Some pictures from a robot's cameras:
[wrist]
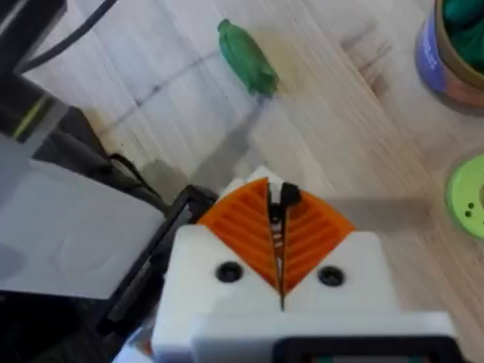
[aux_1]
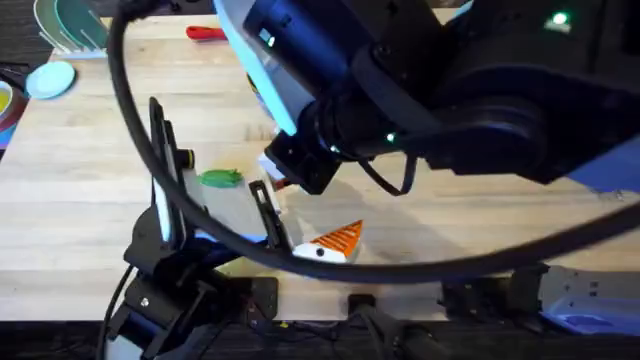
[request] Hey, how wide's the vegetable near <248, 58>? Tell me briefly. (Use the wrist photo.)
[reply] Around 36 mm across.
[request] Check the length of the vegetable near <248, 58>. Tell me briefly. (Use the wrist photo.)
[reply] 94 mm.
